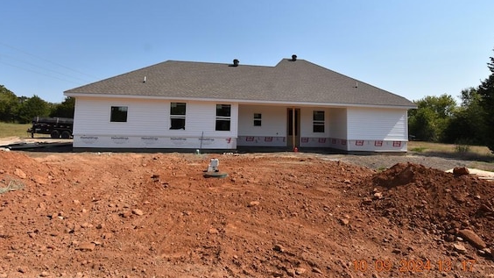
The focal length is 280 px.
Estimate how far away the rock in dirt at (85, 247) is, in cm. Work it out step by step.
Opposite edges: (76, 247), (95, 247)
Physical span ≈ 28.1 cm
Apparent span = 95 − 76 = 19 px
Distance = focal length × physical span / apparent span = 280 × 28.1 / 19 = 414.1 cm
